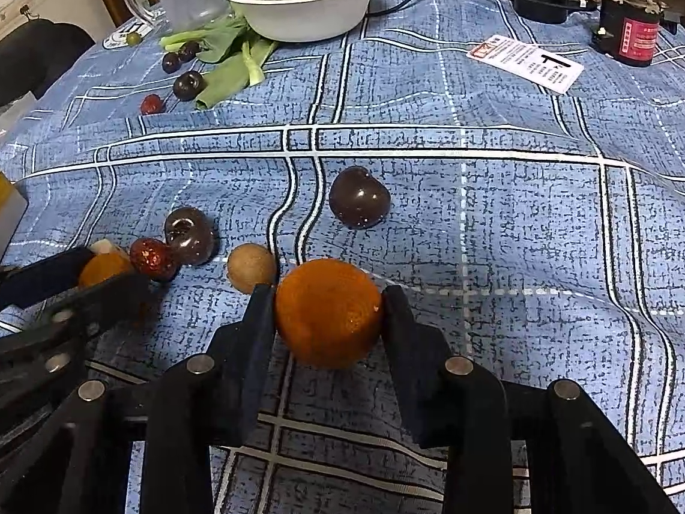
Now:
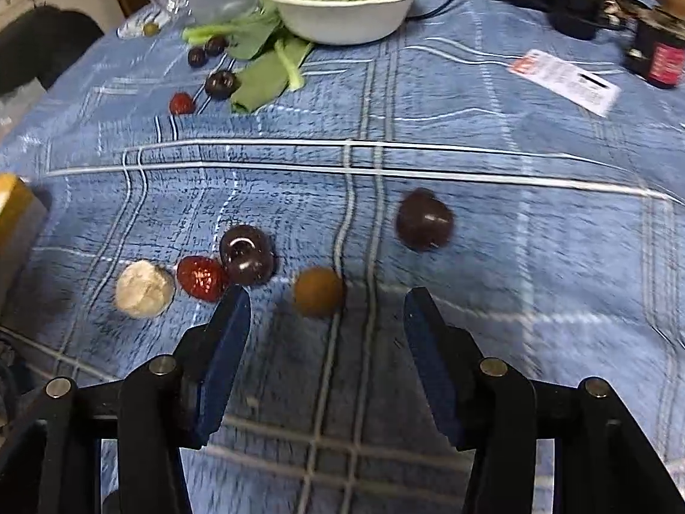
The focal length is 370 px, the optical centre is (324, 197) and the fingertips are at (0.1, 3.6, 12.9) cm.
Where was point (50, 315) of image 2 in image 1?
[25, 301]
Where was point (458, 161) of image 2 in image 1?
[391, 137]
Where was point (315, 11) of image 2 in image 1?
[272, 10]
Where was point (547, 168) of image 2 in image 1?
[486, 139]
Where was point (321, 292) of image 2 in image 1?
[254, 268]
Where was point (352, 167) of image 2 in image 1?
[290, 150]
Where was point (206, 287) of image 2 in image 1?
[151, 265]
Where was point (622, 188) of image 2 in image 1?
[573, 157]
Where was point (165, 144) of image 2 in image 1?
[130, 140]
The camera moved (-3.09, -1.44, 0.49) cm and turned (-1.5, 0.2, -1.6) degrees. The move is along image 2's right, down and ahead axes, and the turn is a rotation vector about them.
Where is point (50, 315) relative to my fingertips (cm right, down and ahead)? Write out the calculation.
Match in image 1: (25, 301)
Lens distortion: large, but it mostly cancels out here
Corrected for the turn = (25, 301) rotated by (1.5, -0.2, 1.6) degrees = (22, 283)
Parallax in y = 283 - 315 = -32 px
Pixels from centre = 283 - 197 = 86 px
Depth = (focal length * move down - pixels from centre * move ahead) / parallax = (370 * (-1.44) - 86 * 0.49) / (-32) = (-532.8 - 42.14) / (-32) = -574.94 / (-32) = 18.0 cm
Right of the camera ~ -17.6 cm
Down from the camera ~ 7.6 cm
Offset = (right, down, depth) - fingertips = (-17.6, 7.6, 18.0) - (0.1, 3.6, 12.9) = (-17.7, 4.0, 5.1) cm
Is that point where the fingertips would close? no
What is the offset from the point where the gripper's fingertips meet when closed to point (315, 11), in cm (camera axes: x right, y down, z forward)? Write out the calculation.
Match in image 1: (272, 10)
Lens distortion: too large to triangulate
Depth by eye ~ 25.6 cm
Right of the camera ~ -0.7 cm
Down from the camera ~ -14.2 cm
Offset = (right, down, depth) - fingertips = (-0.7, -14.2, 25.6) - (0.1, 3.6, 12.9) = (-0.8, -17.8, 12.7) cm
Is that point where the fingertips would close? no
